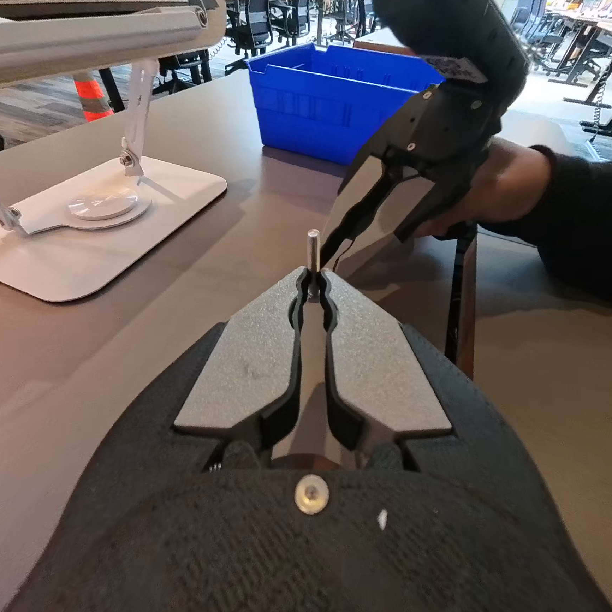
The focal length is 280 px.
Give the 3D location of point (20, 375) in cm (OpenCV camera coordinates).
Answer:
(-18.1, 4.4, 18.8)

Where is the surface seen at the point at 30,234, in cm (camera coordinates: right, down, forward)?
(-25.4, -6.7, 26.9)

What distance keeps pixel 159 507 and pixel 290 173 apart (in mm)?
393

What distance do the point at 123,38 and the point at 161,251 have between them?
0.15m

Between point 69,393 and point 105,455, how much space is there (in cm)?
16.1

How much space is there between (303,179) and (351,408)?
0.36 m

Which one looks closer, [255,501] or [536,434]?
[255,501]

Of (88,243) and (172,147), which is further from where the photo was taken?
(172,147)

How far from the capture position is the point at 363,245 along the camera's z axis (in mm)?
199

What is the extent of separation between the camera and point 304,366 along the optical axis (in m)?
0.20

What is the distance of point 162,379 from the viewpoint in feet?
0.25

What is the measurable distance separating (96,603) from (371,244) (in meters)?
0.19

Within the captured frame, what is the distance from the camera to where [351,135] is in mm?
361

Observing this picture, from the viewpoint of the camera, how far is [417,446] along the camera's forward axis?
2.41 inches

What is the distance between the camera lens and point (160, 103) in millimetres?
531

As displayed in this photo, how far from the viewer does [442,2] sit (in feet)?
0.39

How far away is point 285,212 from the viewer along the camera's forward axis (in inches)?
12.54

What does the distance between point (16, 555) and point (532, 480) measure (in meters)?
0.21

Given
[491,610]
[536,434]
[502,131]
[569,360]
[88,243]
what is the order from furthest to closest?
[502,131], [88,243], [569,360], [536,434], [491,610]

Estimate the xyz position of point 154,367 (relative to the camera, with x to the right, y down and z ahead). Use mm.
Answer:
(-101, 40, 196)

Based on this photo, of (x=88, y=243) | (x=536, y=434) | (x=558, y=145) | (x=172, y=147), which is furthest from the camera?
(x=558, y=145)

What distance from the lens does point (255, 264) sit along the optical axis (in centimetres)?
26.3

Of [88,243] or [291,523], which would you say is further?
[88,243]
